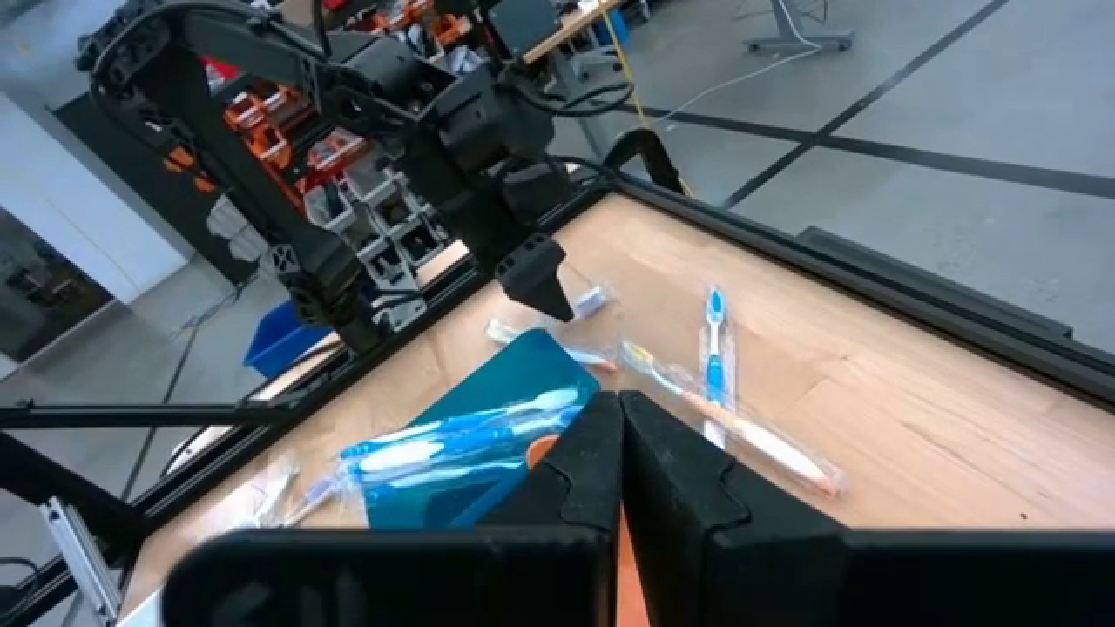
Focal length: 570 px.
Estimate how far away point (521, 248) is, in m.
0.47
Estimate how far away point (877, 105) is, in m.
2.13
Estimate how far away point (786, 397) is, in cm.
37.7
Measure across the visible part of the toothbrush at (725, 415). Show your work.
Physical size ≈ 17.9 cm
Endpoints: (621, 349), (838, 488)
Apparent size = √((838 - 621)² + (488 - 349)²) = 258 px
